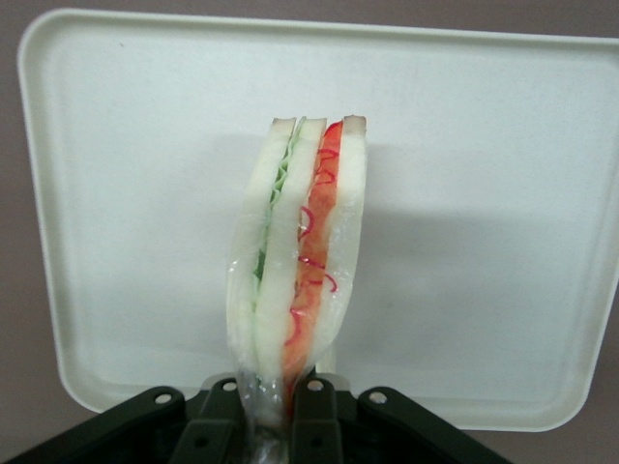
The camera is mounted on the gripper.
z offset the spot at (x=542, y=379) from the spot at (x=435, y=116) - 0.045 m.
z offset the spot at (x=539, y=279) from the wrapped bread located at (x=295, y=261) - 0.127 m.
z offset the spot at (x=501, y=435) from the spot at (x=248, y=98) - 0.059 m.
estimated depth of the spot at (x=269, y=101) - 0.230 m.
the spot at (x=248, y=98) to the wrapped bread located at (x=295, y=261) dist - 0.141 m.
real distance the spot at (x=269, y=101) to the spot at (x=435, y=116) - 0.103 m.
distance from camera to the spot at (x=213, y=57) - 0.224 m.
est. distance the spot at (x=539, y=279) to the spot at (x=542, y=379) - 0.080 m.
